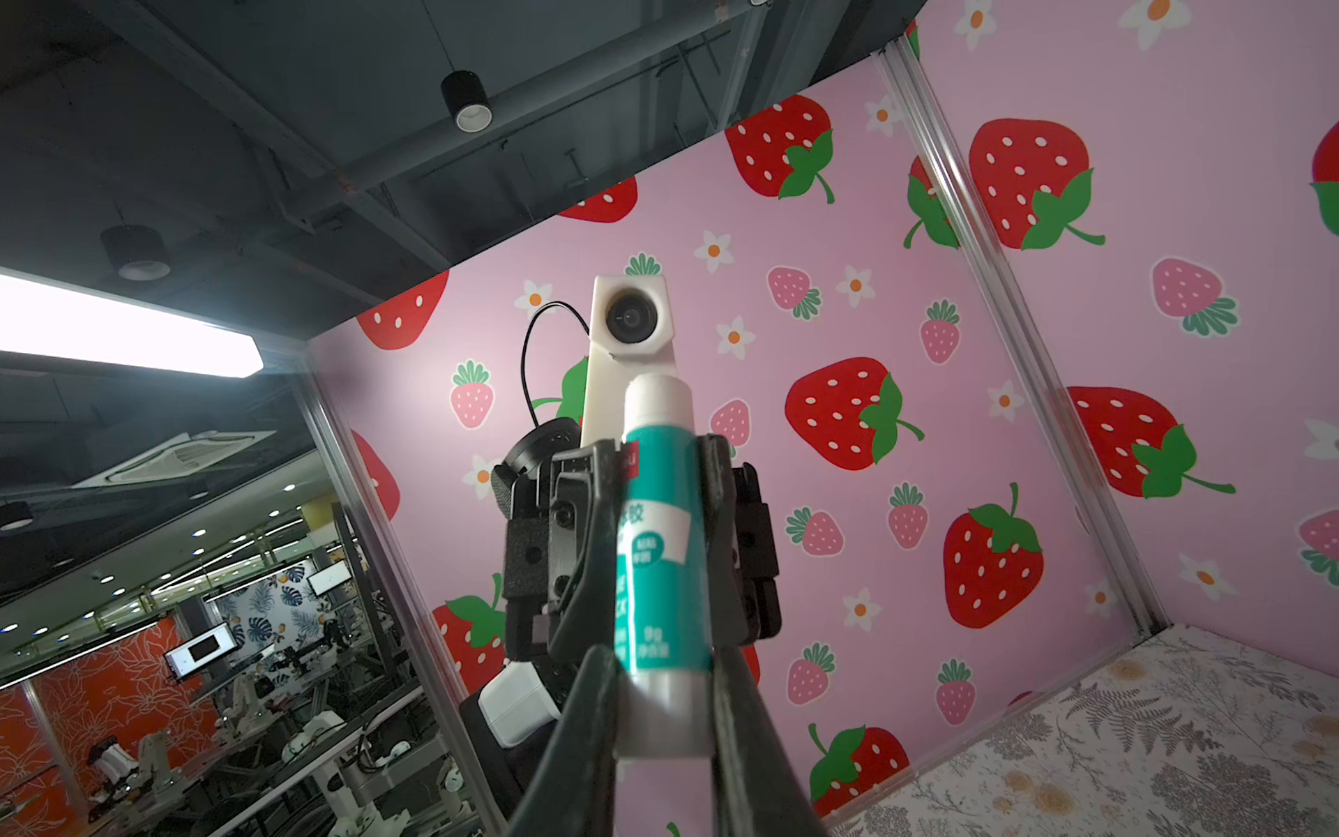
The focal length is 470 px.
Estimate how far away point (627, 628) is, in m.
0.092
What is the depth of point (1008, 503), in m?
0.737
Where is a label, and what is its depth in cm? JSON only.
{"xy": [662, 608], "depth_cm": 9.1}
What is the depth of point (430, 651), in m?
0.672
